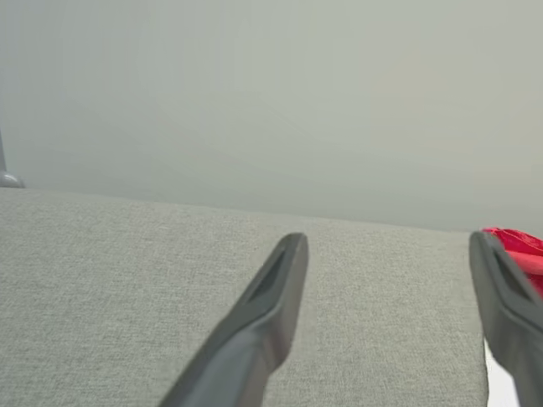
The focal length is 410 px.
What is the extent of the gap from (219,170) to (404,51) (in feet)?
1.11

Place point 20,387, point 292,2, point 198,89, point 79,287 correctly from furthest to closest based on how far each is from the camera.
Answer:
point 198,89
point 292,2
point 79,287
point 20,387

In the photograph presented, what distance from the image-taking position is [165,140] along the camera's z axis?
0.67 meters

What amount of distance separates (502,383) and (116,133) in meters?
0.61

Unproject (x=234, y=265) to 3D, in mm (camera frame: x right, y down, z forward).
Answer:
(-30, 52, 353)

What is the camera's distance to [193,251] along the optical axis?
0.37m

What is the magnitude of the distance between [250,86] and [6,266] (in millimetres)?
395

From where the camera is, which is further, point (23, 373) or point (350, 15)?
point (350, 15)

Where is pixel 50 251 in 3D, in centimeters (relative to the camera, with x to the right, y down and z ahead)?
(-16.3, 3.7, 35.0)

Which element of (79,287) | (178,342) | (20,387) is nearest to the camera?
(20,387)

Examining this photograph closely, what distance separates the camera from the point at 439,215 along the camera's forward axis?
0.71m

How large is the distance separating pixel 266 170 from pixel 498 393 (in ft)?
1.64

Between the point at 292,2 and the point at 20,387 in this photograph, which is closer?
the point at 20,387

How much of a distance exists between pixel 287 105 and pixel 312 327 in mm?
414

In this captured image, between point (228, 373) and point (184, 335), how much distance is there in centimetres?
22.4

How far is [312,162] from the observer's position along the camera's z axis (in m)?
0.67

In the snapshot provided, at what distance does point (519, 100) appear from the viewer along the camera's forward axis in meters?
0.60

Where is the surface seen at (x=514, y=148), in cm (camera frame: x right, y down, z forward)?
(41.9, -9.9, 64.4)

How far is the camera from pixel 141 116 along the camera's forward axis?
654 mm

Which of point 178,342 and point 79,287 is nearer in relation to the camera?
point 178,342

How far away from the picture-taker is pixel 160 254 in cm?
35.9

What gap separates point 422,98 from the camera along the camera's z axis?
0.61 meters

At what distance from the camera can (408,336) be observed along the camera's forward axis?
0.29m
